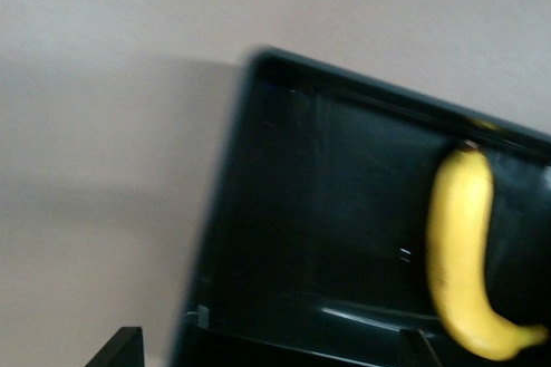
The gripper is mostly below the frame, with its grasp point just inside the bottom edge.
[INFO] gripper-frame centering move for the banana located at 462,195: right: 128mm; up: 44mm
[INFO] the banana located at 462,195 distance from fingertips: 203mm
